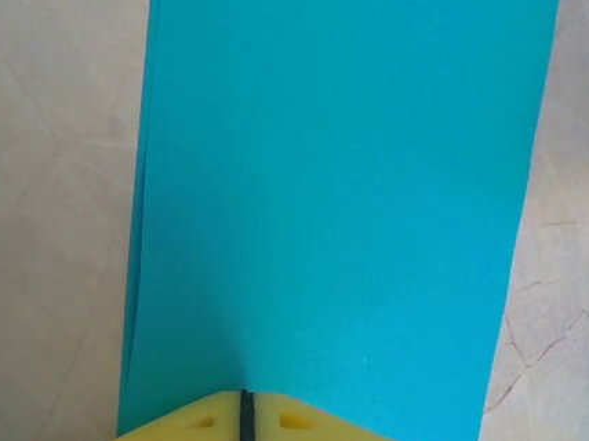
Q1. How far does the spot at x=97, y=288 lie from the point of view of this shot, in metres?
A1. That's 0.07 metres.

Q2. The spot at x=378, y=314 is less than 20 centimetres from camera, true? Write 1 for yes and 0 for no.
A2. 1

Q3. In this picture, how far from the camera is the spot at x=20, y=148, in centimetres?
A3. 6 centimetres.

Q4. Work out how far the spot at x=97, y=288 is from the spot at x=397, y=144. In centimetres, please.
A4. Roughly 6 centimetres.

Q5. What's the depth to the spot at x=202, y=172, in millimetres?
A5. Maybe 80 millimetres.

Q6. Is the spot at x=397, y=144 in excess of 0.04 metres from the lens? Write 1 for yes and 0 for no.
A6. 1

